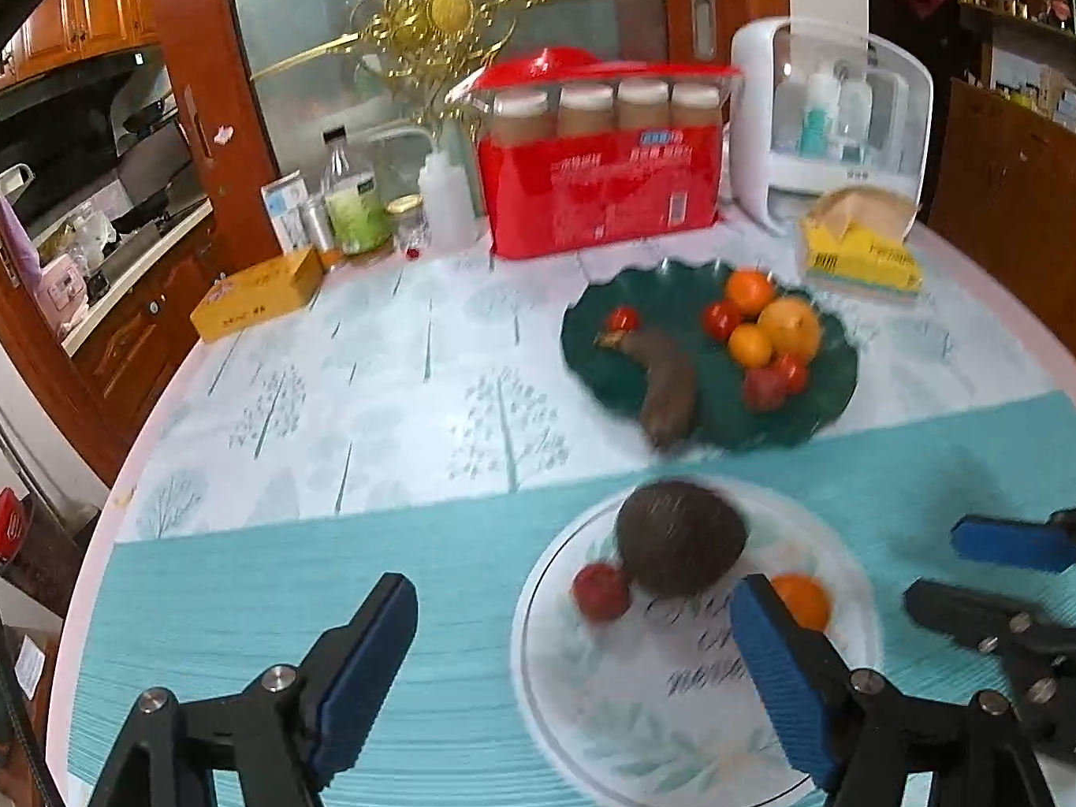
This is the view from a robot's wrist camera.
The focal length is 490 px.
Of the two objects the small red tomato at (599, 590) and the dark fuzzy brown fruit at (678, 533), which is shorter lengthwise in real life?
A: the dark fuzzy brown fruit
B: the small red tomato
B
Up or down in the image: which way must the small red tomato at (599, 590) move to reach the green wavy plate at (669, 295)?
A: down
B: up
B
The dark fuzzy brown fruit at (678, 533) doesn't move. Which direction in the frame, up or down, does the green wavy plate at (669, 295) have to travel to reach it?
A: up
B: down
B
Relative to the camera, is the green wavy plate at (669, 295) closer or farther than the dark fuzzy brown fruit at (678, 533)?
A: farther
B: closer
A
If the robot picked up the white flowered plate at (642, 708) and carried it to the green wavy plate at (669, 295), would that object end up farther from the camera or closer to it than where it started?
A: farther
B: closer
A
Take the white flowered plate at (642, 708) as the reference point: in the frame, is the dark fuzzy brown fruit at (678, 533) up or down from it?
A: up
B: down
A
